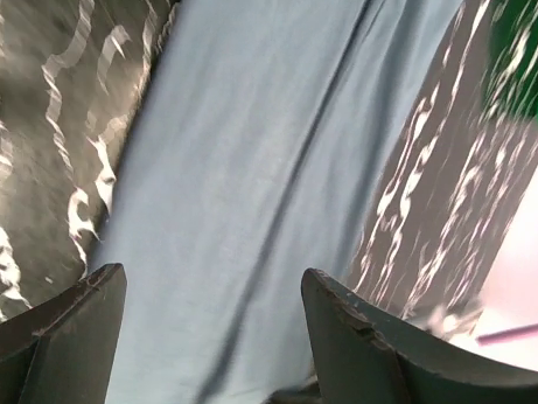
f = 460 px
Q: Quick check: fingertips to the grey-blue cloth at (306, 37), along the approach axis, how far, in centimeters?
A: Close to 17.9 centimeters.
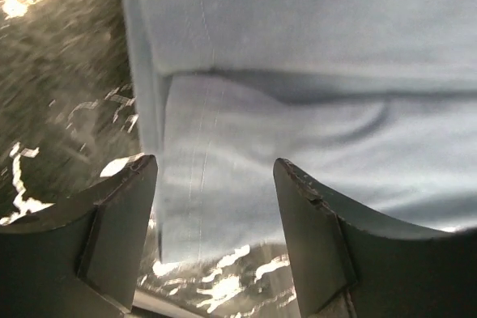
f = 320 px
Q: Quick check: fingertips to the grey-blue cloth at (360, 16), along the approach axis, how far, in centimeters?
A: Close to 4.5 centimeters.
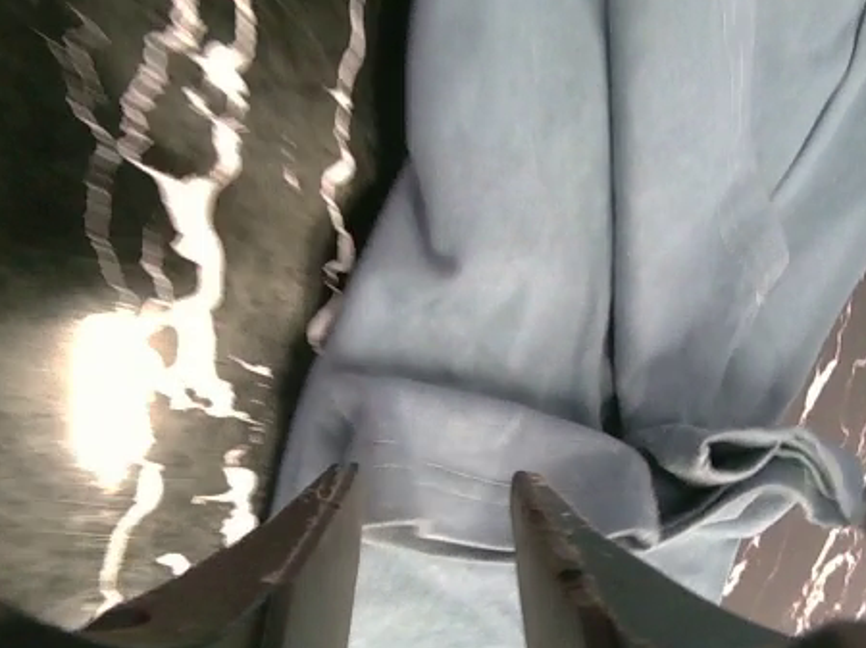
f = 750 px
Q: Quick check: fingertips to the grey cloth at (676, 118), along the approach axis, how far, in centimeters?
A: Close to 11.9 centimeters.
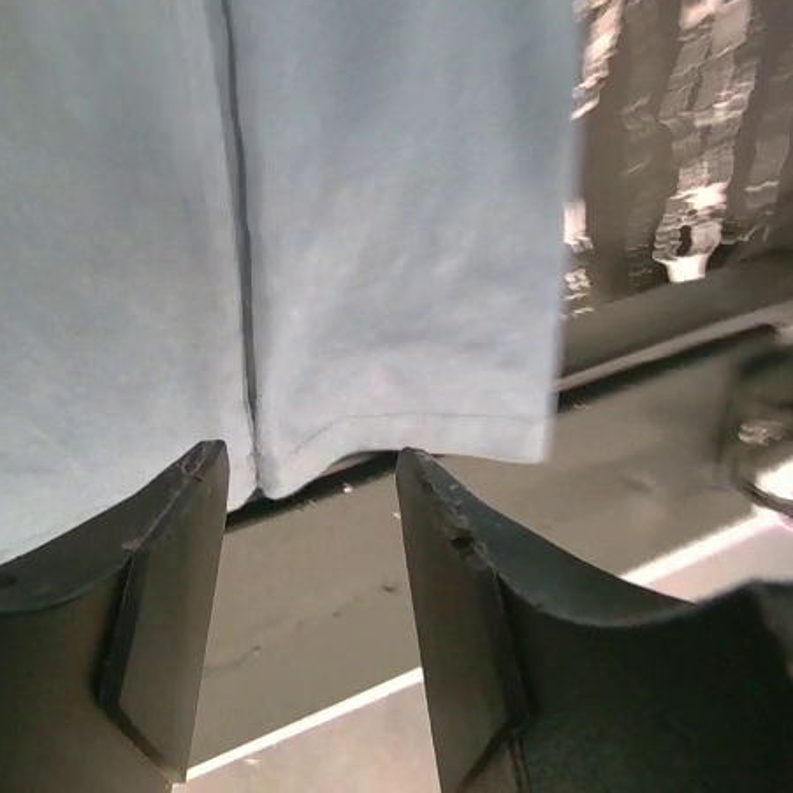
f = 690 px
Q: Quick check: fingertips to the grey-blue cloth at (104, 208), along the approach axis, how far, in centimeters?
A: Close to 7.6 centimeters.
